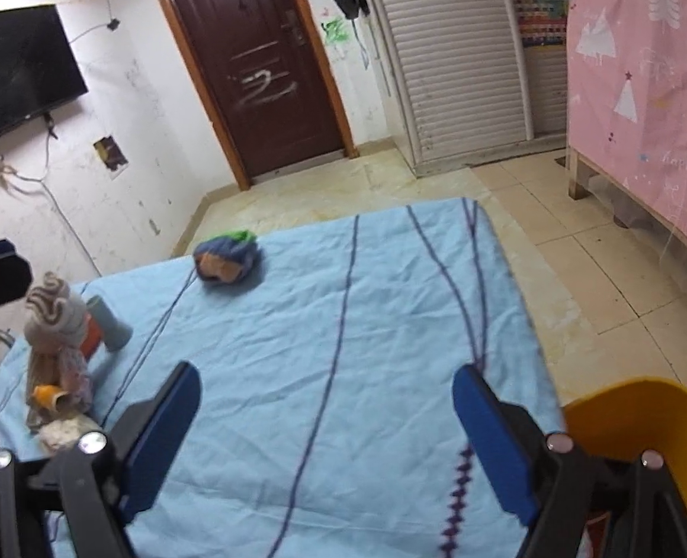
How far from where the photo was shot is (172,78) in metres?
2.02

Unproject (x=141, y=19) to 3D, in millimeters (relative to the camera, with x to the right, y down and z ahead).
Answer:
(-1337, -1757, 1707)

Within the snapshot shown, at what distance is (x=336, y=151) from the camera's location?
252.7 cm

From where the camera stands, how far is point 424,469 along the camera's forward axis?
14.8cm

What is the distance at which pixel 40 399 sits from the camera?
0.19 m

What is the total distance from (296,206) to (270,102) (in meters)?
0.83

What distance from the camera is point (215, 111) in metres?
2.22

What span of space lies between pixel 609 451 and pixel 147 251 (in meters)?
2.01

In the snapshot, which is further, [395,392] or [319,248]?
[319,248]

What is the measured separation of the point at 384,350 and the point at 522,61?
2.06m

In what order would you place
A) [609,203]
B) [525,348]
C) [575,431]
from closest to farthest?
[525,348]
[575,431]
[609,203]

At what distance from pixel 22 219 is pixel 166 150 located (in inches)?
53.79

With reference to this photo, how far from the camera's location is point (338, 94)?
2218mm

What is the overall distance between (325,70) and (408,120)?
2.514ft

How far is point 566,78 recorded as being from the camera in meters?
1.63

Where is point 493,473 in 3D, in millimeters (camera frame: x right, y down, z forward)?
(38, 48, 76)

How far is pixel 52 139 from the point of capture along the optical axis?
110.5 centimetres

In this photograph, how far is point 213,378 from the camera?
226 millimetres

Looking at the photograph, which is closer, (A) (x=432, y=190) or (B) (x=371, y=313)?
(B) (x=371, y=313)

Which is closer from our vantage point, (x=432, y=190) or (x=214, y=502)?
(x=214, y=502)

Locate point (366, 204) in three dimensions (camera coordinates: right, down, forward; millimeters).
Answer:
(126, -398, 1920)

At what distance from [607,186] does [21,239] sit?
2.34m

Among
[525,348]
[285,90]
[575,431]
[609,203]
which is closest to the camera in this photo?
[525,348]
